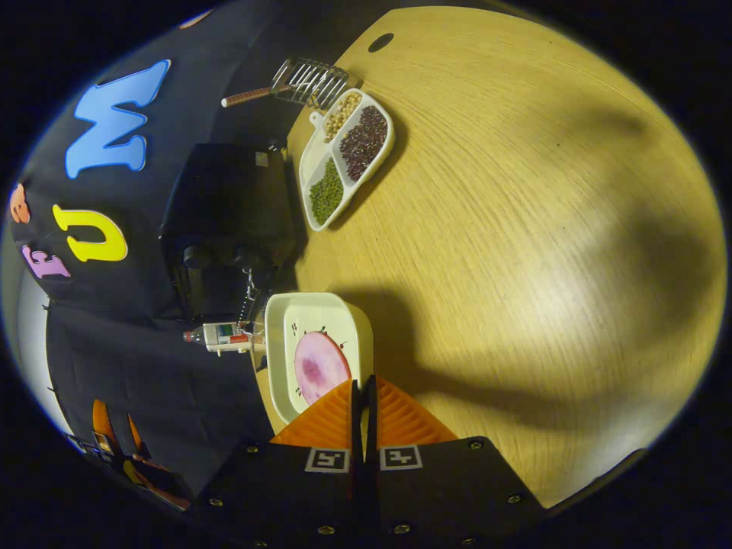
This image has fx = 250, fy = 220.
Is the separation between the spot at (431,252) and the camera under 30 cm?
yes
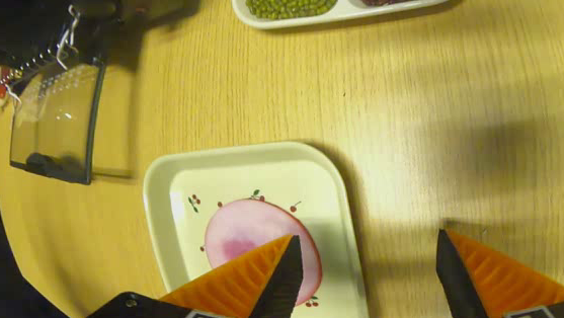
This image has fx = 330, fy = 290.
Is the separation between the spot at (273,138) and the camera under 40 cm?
yes
